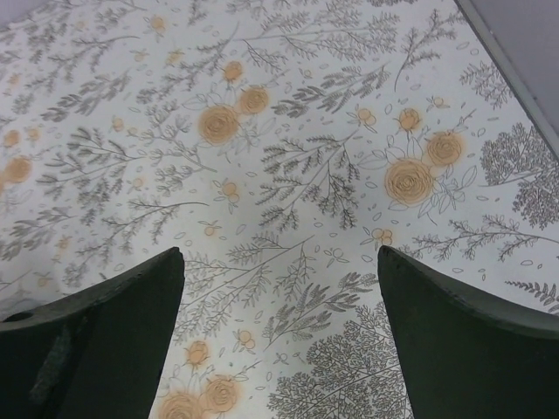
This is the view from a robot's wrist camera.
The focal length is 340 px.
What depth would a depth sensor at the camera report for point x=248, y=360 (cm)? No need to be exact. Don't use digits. Twenty-nine centimetres
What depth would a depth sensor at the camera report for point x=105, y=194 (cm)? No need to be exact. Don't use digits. Thirty-four centimetres
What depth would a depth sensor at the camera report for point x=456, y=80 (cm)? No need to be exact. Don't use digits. Thirty centimetres
